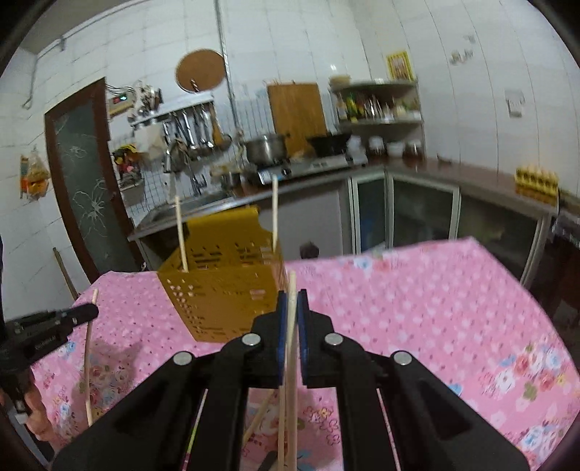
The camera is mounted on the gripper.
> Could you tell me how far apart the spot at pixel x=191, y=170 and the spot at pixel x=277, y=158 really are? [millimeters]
roughly 561 millimeters
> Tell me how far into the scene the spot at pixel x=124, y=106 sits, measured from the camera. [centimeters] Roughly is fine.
The camera is 100 centimeters from the spot at pixel x=124, y=106.
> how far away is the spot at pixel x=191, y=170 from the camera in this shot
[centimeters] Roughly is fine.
Looks like 128 centimeters.
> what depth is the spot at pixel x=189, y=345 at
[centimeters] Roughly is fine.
I'd say 29 centimeters.
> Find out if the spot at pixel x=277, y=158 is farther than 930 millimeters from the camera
yes
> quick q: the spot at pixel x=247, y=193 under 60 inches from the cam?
yes
